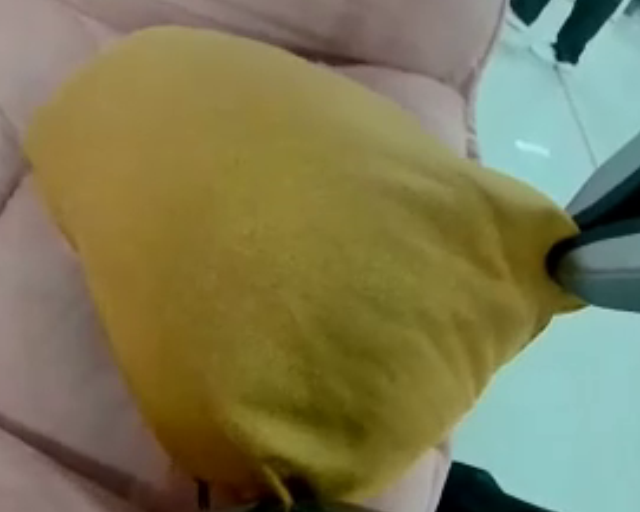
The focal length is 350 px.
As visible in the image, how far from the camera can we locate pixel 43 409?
0.465 feet

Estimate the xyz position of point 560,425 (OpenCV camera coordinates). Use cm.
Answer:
(60.4, 38.9, 73.2)

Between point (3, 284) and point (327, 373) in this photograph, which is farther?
point (3, 284)

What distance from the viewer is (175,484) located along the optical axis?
0.130 meters

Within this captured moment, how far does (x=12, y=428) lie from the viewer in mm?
132

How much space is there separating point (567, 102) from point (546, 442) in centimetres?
143.8

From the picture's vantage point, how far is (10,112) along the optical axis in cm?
24.9

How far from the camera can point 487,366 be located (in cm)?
12.6

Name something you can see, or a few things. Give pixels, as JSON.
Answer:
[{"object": "cushion", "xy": [265, 267]}]

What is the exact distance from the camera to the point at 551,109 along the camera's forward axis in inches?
53.74

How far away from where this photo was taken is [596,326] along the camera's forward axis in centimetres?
89.1

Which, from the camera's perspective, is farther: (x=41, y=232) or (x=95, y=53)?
(x=95, y=53)

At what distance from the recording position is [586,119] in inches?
54.23

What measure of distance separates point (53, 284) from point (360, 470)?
0.214 metres

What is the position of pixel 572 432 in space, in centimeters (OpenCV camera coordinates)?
(64.0, 40.7, 72.4)

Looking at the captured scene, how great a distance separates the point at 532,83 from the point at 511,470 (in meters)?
1.558

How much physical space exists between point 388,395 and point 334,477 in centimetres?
3.2

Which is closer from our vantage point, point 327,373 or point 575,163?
point 327,373
